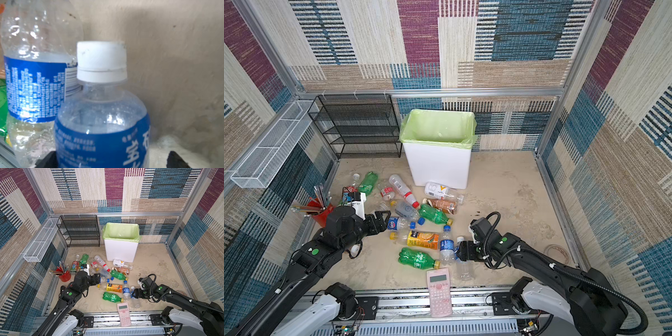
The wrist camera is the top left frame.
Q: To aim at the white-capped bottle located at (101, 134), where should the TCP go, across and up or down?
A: Left 0.6 centimeters, up 3.6 centimeters.
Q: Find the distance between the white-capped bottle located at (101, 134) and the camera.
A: 6.9 centimeters.
